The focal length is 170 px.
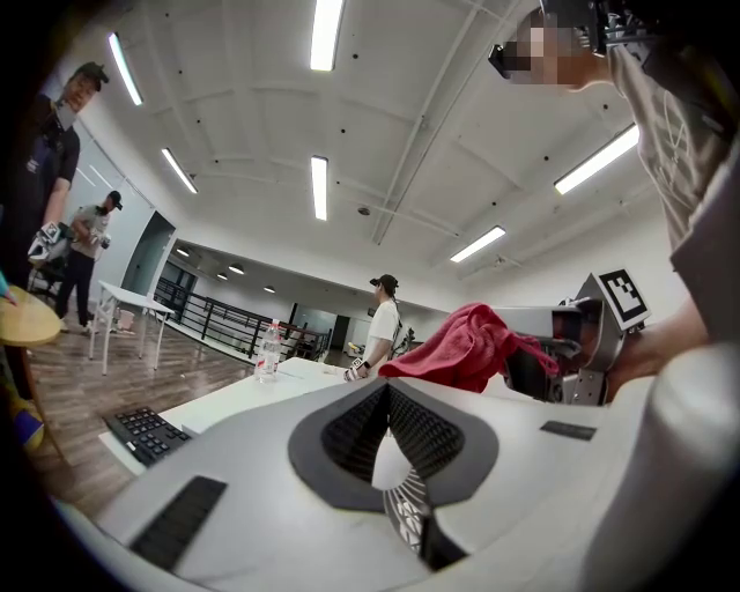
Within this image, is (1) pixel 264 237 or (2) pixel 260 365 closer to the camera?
(2) pixel 260 365

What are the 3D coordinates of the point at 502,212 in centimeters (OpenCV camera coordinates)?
(182.3, -117.7, 226.4)

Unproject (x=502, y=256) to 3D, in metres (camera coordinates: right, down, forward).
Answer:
(2.196, -0.596, 2.857)

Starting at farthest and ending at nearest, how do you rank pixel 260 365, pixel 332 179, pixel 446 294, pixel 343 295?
pixel 343 295 → pixel 446 294 → pixel 332 179 → pixel 260 365

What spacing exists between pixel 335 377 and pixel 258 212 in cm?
423.0

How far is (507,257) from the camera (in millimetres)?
2858

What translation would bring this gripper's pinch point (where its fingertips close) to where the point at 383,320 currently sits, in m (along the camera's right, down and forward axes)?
(-0.015, 0.186, 1.144)

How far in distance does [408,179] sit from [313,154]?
5.318 ft

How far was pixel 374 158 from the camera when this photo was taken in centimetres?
226.9

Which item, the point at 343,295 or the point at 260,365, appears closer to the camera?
the point at 260,365

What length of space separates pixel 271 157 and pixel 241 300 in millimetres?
4612

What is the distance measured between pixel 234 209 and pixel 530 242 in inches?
249.58

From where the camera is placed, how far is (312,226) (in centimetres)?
370.9

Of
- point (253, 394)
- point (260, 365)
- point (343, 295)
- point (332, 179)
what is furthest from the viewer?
point (343, 295)

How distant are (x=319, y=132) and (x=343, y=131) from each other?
1.282ft

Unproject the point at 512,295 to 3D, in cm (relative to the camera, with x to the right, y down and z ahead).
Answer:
(261.0, 15.2, 307.2)

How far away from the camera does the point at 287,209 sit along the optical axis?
3.598 m

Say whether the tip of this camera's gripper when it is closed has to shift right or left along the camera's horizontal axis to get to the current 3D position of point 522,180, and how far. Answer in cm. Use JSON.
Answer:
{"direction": "right", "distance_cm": 192.3}

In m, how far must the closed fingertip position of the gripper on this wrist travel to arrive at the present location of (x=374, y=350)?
1.141

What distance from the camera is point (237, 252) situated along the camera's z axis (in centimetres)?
310.0

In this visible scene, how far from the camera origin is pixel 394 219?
3229 millimetres

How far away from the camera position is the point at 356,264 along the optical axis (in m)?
3.826

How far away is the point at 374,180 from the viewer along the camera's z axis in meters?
2.665

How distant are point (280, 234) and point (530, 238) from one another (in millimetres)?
5022

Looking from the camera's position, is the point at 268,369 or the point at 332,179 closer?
the point at 268,369

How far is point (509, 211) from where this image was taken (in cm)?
213.2

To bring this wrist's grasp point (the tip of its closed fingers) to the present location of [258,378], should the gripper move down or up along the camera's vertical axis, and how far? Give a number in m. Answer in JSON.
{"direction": "down", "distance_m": 0.354}
